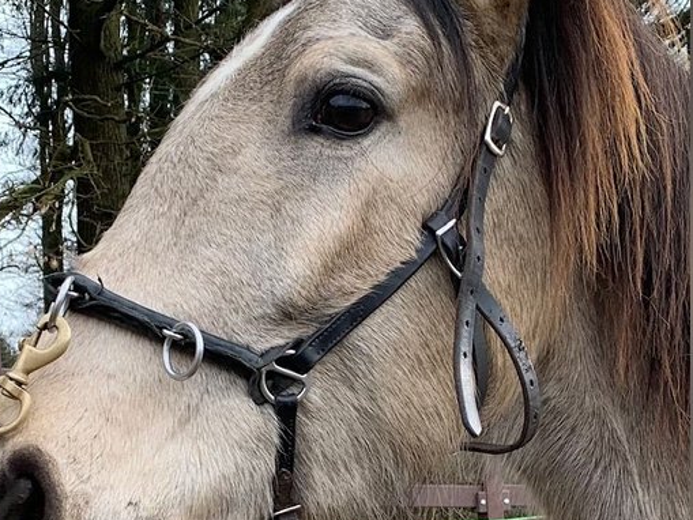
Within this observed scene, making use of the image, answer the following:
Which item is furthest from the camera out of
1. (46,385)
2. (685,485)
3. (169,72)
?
(169,72)

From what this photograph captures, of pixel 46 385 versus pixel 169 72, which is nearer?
pixel 46 385

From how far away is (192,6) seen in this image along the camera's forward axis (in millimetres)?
8636

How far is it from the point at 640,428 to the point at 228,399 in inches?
28.2

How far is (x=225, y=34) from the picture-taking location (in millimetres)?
8307

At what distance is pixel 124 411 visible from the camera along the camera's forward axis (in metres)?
1.60

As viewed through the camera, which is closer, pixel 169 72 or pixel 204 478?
pixel 204 478

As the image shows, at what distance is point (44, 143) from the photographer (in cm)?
911

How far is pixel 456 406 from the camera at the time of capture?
1.86m

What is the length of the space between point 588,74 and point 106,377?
0.93m

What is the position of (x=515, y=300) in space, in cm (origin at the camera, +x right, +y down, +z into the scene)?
(28, 7, 187)

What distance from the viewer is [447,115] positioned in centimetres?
183

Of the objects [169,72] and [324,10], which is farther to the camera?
[169,72]

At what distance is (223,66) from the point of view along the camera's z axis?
1.90 meters

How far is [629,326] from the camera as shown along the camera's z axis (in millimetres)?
1901

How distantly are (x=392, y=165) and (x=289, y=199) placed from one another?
7.2 inches

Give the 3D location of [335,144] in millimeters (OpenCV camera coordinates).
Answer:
(-20, -187, 1771)

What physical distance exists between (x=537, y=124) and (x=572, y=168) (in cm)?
10

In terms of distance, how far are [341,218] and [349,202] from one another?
1.2 inches

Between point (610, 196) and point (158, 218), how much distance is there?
29.7 inches

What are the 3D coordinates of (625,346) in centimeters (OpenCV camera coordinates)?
(47, 14, 191)

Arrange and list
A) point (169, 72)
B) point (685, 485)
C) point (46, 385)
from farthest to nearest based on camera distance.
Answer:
point (169, 72) → point (685, 485) → point (46, 385)

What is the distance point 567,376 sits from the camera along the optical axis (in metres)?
1.95
